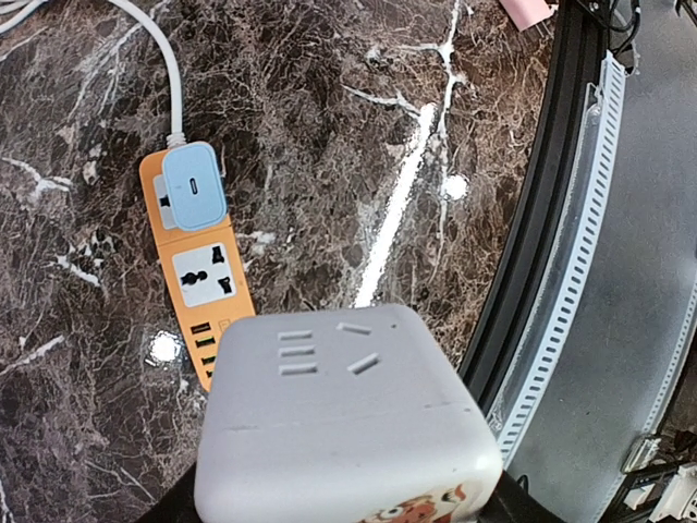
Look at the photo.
d_depth(point (636, 125), point (468, 236)) = 4.5 centimeters
point (316, 173) vs point (536, 405) closest = point (316, 173)
point (26, 238) distance from point (468, 236) = 34.8 centimeters
closest to lens, point (546, 306) or point (87, 227) = point (87, 227)
point (26, 238) camera range = 20.7 centimeters
point-to-point distance point (536, 405)–point (87, 227) = 44.5 centimeters
